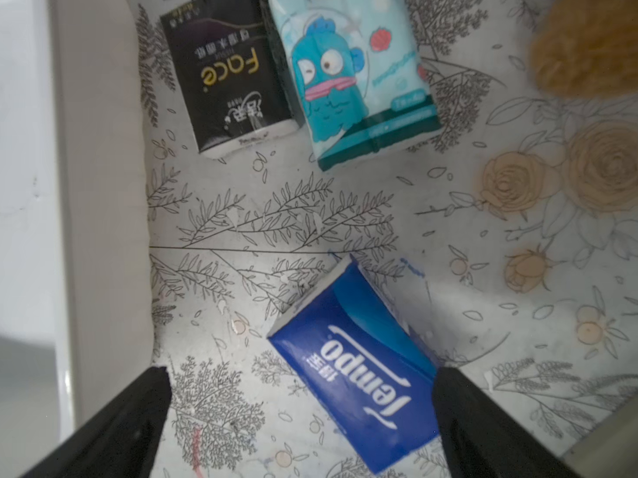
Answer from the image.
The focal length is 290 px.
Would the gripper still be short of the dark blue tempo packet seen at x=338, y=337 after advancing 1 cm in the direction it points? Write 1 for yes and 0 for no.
1

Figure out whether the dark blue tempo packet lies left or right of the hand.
right

